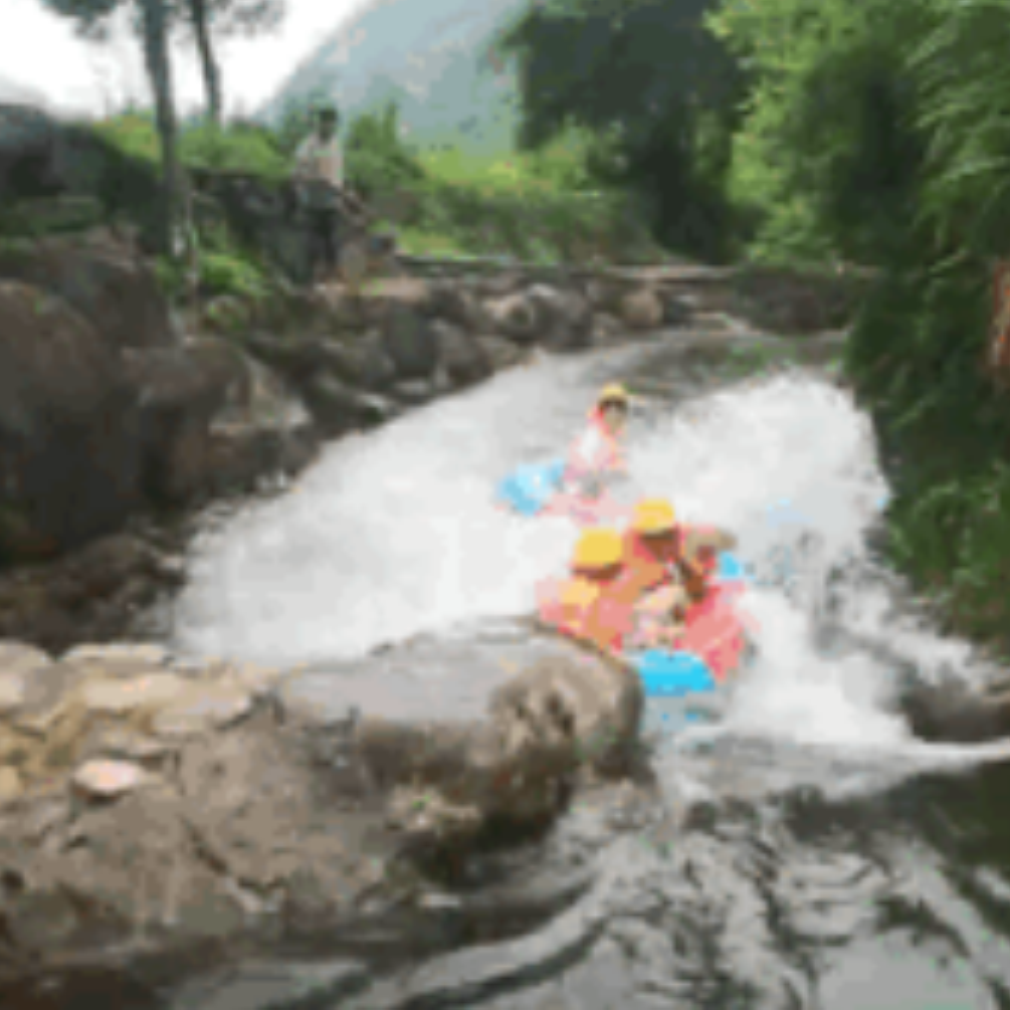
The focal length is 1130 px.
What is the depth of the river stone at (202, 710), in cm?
321.1
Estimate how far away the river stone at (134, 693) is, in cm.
326.5
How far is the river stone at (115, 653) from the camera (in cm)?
349.8
